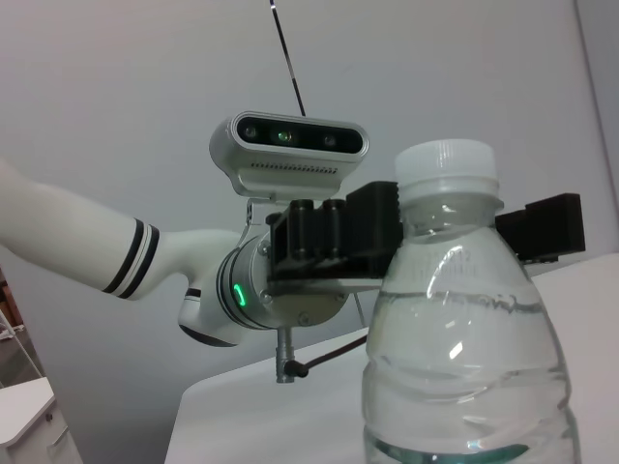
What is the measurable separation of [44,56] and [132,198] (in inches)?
7.51

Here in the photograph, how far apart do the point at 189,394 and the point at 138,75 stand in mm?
389

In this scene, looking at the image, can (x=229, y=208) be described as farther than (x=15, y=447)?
No

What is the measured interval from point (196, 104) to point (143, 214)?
0.15m

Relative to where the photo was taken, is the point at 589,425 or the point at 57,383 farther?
the point at 57,383

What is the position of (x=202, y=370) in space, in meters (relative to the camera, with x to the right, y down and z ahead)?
(-0.147, 0.178, 0.764)

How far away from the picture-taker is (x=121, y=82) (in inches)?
27.68

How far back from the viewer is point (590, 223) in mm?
764

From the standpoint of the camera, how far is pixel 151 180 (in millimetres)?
723

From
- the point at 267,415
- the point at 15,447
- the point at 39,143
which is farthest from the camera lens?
the point at 15,447

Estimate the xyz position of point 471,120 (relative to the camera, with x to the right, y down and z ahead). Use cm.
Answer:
(19.5, -14.2, 73.6)

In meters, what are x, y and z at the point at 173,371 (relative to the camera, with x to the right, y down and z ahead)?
(-0.184, 0.179, 0.761)

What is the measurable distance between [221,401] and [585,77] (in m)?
0.58

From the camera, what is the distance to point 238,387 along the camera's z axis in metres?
0.69

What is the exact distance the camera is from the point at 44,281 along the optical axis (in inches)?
28.66

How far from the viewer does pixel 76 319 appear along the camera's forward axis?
2.425ft

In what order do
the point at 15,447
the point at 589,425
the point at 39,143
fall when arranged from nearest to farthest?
the point at 589,425 < the point at 39,143 < the point at 15,447

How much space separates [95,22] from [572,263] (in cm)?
66.5

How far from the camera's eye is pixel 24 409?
1.38 metres

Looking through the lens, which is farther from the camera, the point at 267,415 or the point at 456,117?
the point at 456,117

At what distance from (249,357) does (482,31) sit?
50.2 centimetres

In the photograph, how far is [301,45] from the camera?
28.17 inches

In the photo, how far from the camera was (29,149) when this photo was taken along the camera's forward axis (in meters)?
0.71
